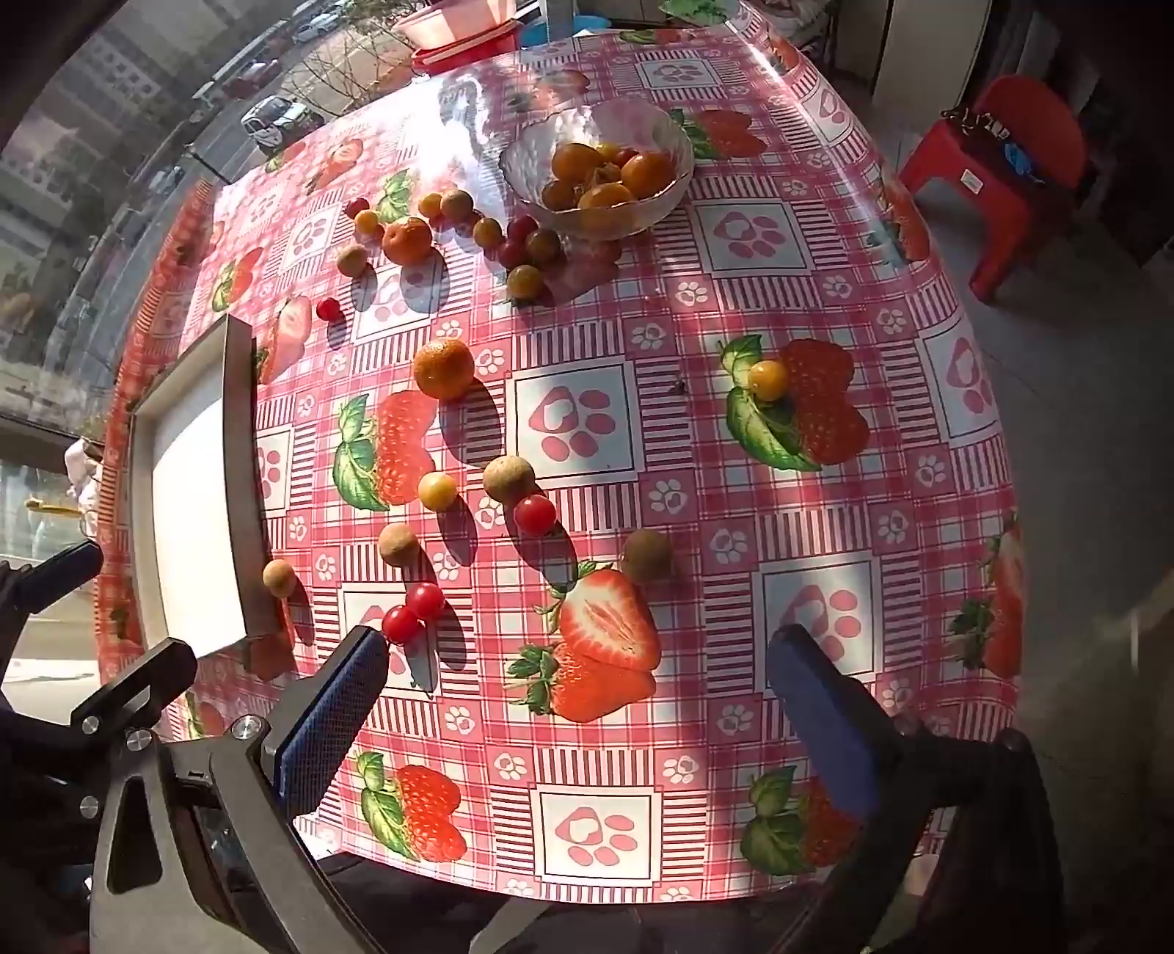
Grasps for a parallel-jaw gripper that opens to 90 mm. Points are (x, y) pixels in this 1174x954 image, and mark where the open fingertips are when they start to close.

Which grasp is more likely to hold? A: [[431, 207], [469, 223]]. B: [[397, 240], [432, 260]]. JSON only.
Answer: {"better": "B", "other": "misses"}

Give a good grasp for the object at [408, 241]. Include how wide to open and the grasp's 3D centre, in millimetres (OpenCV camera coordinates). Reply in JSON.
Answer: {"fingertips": [[370, 271], [461, 227]], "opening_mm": 80, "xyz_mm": [-123, -191, 288]}

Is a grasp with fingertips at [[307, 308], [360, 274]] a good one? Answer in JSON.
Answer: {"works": false, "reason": "misses"}

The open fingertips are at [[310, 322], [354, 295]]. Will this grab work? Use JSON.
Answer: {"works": true}

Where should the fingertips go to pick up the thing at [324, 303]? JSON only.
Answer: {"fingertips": [[304, 326], [362, 296]]}

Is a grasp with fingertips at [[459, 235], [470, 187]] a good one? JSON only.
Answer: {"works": true}

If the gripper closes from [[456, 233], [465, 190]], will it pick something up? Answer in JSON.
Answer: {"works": true}

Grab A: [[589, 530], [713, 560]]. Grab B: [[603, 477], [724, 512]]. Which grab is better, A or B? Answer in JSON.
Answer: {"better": "A", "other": "misses"}

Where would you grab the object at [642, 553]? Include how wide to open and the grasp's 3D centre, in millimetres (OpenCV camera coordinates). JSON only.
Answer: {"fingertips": [[630, 601], [663, 512]], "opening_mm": 48, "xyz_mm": [36, 29, 228]}

